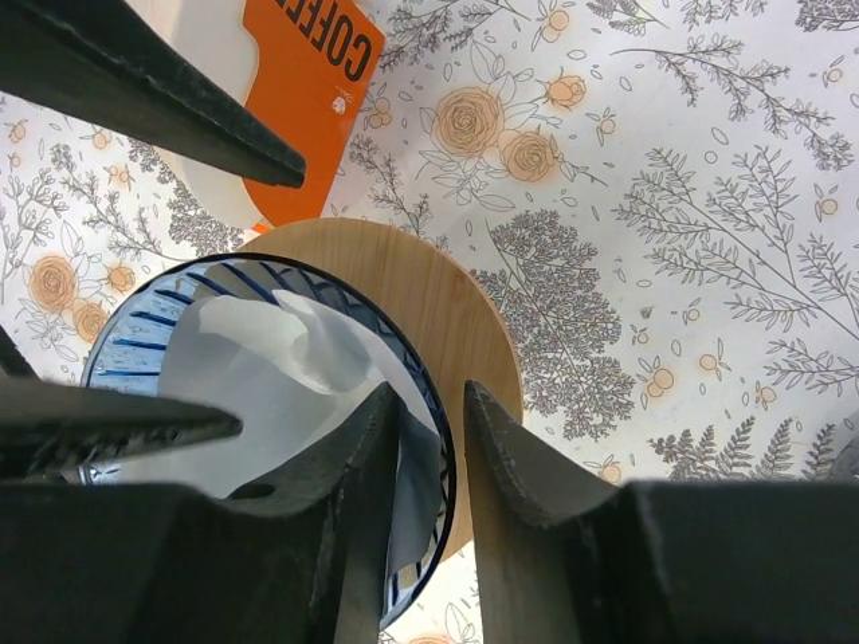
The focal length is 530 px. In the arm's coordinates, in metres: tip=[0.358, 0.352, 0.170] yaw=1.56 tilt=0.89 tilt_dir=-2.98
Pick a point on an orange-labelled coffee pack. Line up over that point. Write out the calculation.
Orange-labelled coffee pack: pixel (320, 46)
Spot straight below the gripper: (428, 396)
Offset right in the picture ≈ -0.076 m
Offset up in the picture ≈ 0.160 m
Picture right, in the arm's axes = (cos(yaw), sin(yaw)) = (cos(1.56), sin(1.56)) = (0.011, 1.000)
Picture up, in the arm's axes = (-sin(yaw), cos(yaw)) = (-1.000, 0.011)
Move = offset right × picture right + offset up × picture up = -0.076 × (0.011, 1.000) + 0.160 × (-1.000, 0.011) = (-0.161, -0.074) m
New position = tip + move = (0.358, 0.352) + (-0.161, -0.074) = (0.197, 0.278) m
Distance to move = √((-0.161)² + (-0.074)²) = 0.177 m
Lined up before moving (within 0.02 m)? 0.177 ≥ 0.02, so no
